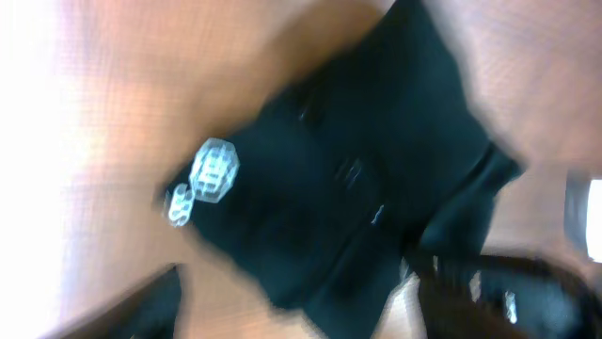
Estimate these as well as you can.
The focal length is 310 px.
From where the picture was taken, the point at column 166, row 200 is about 17.5 cm away.
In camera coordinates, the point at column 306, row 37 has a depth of 17.2 cm.
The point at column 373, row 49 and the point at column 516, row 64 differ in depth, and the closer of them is the point at column 373, row 49.
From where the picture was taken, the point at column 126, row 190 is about 16.4 cm away.
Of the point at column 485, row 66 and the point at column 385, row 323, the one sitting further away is the point at column 385, row 323.
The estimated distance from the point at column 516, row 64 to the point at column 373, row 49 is 16.1 cm.
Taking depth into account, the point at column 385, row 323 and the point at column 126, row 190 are 30.1 cm apart.
